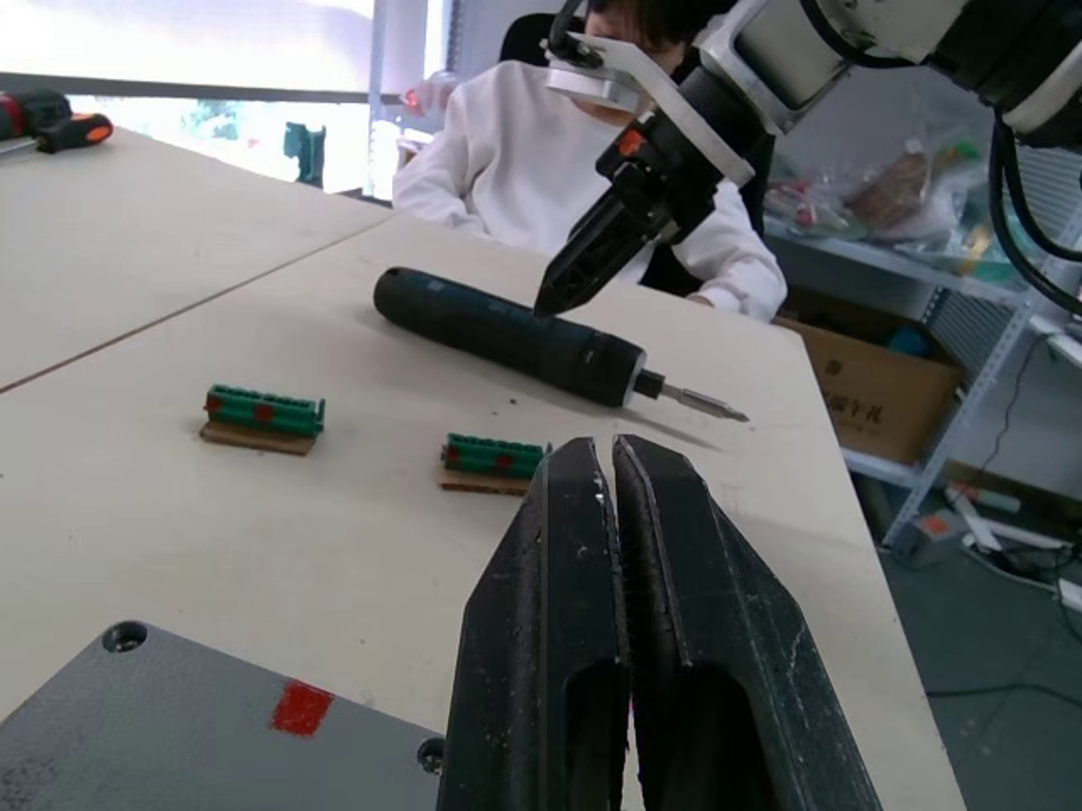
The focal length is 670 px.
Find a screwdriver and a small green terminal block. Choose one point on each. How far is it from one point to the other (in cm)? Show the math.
Screwdriver: at (577, 359), depth ≈ 38.4 cm
Small green terminal block: at (239, 406), depth ≈ 27.9 cm
Gap in the image plane ≈ 15.0 cm
Depth gap = 38.4 − 27.9 = 10.5 cm
Straight-line distance = √(gap in the image plane² + depth gap²) = √(15.0² + 10.5²) = 18.3 cm
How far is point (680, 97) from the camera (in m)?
0.308
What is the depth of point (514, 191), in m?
1.049
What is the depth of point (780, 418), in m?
0.447
